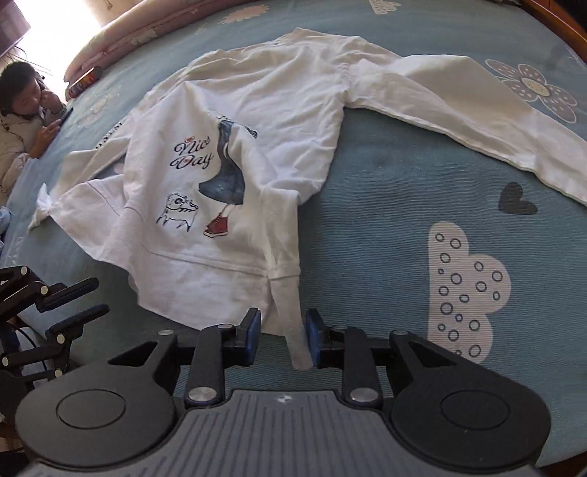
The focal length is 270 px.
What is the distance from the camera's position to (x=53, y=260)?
33.3cm

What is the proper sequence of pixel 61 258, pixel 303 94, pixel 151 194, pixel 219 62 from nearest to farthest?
pixel 151 194, pixel 303 94, pixel 61 258, pixel 219 62

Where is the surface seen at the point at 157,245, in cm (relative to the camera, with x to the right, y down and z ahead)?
(-12.0, -0.6, 23.8)

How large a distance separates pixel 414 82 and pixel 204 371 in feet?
1.019

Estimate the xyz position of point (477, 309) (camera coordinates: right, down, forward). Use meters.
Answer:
(0.135, 0.040, 0.154)

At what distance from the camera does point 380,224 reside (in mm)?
201

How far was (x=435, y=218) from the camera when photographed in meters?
0.189

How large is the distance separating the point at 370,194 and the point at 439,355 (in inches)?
6.51

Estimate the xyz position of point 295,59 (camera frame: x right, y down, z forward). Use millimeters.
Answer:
(15, -276, 323)

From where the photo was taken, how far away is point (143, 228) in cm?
22.9

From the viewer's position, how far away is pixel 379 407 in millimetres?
53

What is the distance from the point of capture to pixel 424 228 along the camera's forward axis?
18.9 centimetres

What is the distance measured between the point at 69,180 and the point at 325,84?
500 millimetres

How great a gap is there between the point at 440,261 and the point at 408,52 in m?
0.318

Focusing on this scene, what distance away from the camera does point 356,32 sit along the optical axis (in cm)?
33.8

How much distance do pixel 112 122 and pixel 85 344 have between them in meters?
0.454

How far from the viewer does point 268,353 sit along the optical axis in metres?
0.188

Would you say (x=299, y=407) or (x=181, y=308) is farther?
(x=181, y=308)

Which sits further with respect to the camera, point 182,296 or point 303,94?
point 303,94

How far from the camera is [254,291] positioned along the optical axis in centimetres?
18.7

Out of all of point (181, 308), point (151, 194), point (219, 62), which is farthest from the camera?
point (219, 62)

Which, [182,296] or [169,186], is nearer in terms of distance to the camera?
[182,296]
